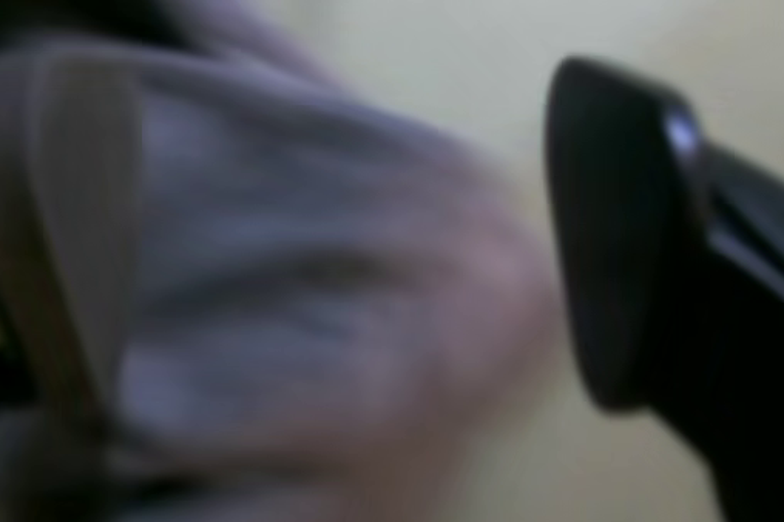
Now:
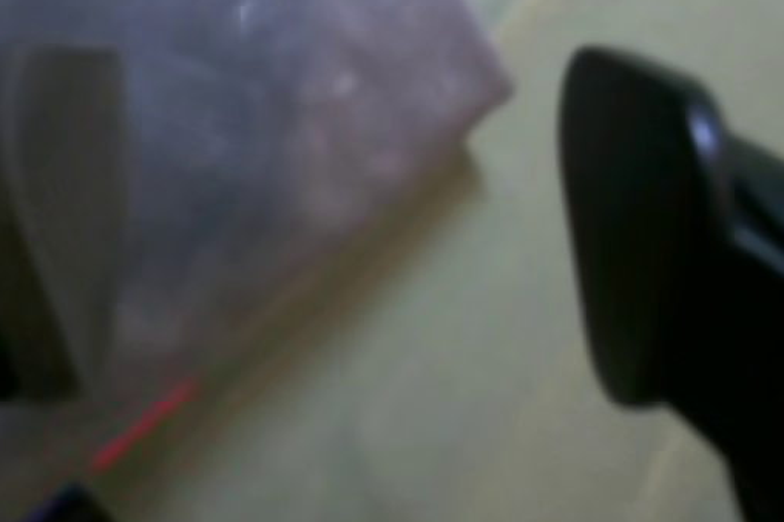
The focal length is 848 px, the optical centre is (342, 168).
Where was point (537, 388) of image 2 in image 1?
[561, 511]
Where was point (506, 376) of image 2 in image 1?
[534, 499]
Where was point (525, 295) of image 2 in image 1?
[550, 428]
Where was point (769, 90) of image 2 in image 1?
hidden
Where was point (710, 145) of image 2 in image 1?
on the gripper
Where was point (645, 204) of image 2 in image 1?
on the gripper
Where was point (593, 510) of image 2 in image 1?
out of view
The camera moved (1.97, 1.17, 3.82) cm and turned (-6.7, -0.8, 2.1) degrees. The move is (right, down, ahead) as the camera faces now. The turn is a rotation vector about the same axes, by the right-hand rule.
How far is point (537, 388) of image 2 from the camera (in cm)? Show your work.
Same point in image 1: (561, 511)
Lens distortion: small
Corrected for the turn = (561, 511) rotated by (6.7, 0.8, -2.1) degrees = (575, 393)
Disparity in x = 575 - 537 = 38 px
Pixels from centre = 575 - 342 = 233 px
Depth = (focal length * move right - pixels from centre * move ahead) / disparity = (848 * 1.97 - 233 * 3.82) / 38 = (1670.56 - 890.06) / 38 = 780.5 / 38 = 20.5 cm
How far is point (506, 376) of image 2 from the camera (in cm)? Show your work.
Same point in image 1: (534, 499)
Lens distortion: small
Corrected for the turn = (534, 499) rotated by (6.7, 0.8, -2.1) degrees = (549, 383)
Disparity in x = 549 - 506 = 43 px
Pixels from centre = 549 - 342 = 207 px
Depth = (focal length * move right - pixels from centre * move ahead) / disparity = (848 * 1.97 - 207 * 3.82) / 43 = (1670.56 - 790.74) / 43 = 879.82 / 43 = 20.5 cm
